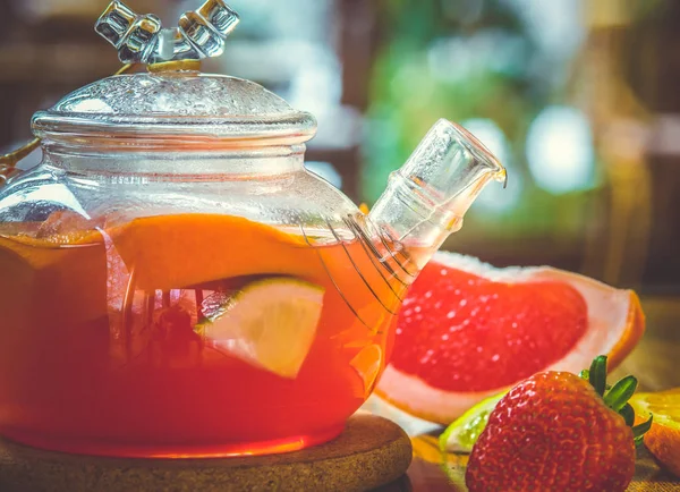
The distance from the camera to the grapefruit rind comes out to 622 mm.
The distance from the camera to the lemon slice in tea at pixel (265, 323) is 501 mm.
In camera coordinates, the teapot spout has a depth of 517 mm.
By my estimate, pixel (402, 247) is 524 mm from the camera.
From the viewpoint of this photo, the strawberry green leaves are 515 mm away.
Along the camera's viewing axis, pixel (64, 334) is 496 mm out.
